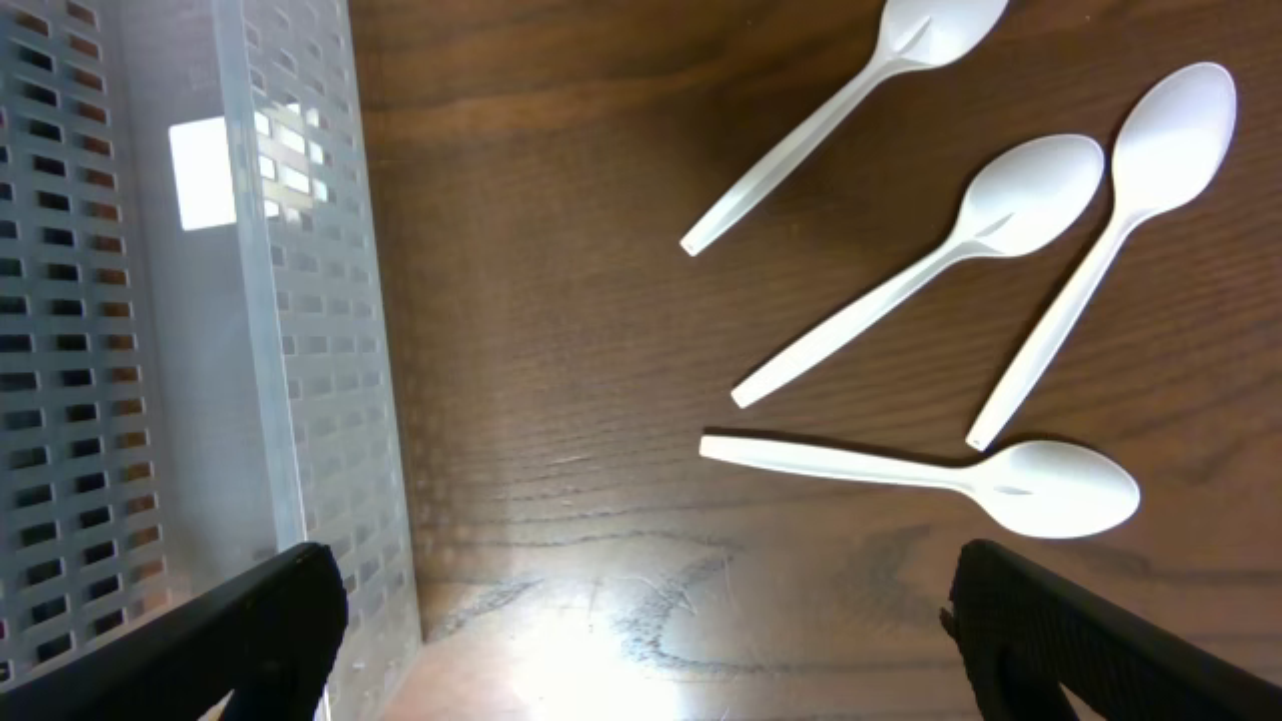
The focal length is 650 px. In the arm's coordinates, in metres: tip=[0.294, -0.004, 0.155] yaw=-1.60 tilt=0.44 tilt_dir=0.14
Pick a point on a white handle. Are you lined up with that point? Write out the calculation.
White handle: pixel (1034, 357)
Where the gripper would land: (669, 448)
Offset right in the image ≈ 0.139 m
Offset up in the image ≈ 0.038 m
Image right, in the arm's axes = (cos(yaw), sin(yaw)) = (cos(-1.60), sin(-1.60)) = (-0.029, -1.000)
Image up, in the arm's axes = (-sin(yaw), cos(yaw)) = (1.000, -0.029)
Move = offset right × image right + offset up × image up = 0.139 × (-0.029, -1.000) + 0.038 × (1.000, -0.029) = (0.034, -0.140) m
New position = tip + move = (0.294, -0.004) + (0.034, -0.140) = (0.328, -0.144) m
Length of the move = √(0.034² + (-0.140)²) = 0.144 m
Lined up (within 0.02 m)? 0.144 ≥ 0.02, so no
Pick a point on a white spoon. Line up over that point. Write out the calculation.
White spoon: pixel (1176, 131)
Where the gripper would land: (669, 448)
Offset right in the image ≈ 0.188 m
Offset up in the image ≈ 0.123 m
Image right, in the arm's axes = (cos(yaw), sin(yaw)) = (cos(-1.60), sin(-1.60)) = (-0.029, -1.000)
Image up, in the arm's axes = (-sin(yaw), cos(yaw)) = (1.000, -0.029)
Move = offset right × image right + offset up × image up = 0.188 × (-0.029, -1.000) + 0.123 × (1.000, -0.029) = (0.118, -0.192) m
New position = tip + move = (0.294, -0.004) + (0.118, -0.192) = (0.412, -0.196) m
Length of the move = √(0.118² + (-0.192)²) = 0.225 m
Lined up before moving (within 0.02 m)? 0.225 ≥ 0.02, so no
